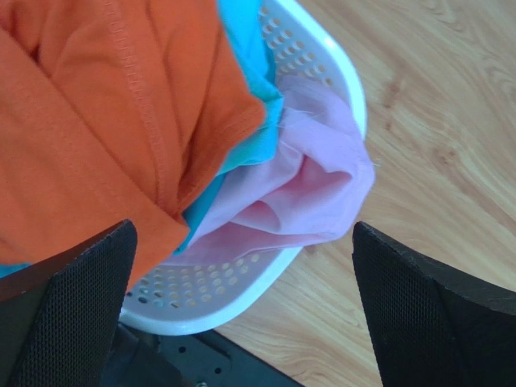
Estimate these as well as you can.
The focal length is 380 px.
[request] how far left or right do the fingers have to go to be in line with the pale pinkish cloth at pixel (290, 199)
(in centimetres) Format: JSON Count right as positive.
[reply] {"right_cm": 3.1}
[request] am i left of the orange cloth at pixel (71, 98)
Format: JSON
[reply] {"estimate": false}
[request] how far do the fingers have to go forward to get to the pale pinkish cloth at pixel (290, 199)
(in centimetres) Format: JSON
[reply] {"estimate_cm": 7.6}
